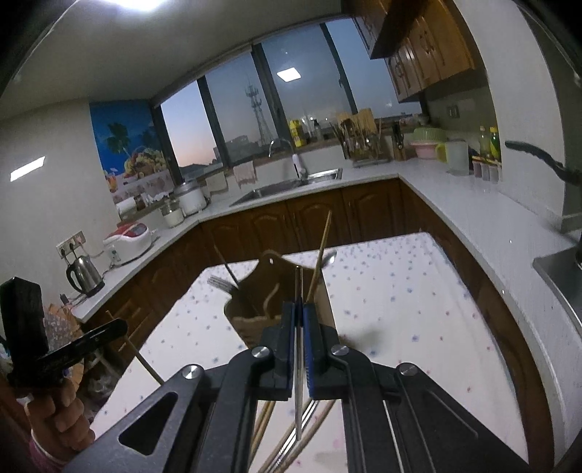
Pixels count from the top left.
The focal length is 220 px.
Find the distance between the holder located at [267, 280] and the camera. (Unit: metres)
=> 0.349
